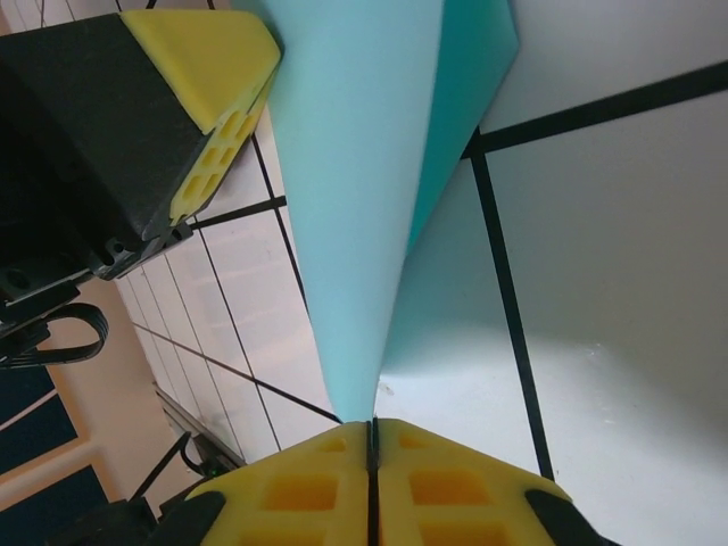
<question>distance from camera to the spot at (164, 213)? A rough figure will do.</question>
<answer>13 centimetres</answer>
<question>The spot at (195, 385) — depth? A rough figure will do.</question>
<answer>43 centimetres</answer>
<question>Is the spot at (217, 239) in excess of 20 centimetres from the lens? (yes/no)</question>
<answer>yes</answer>
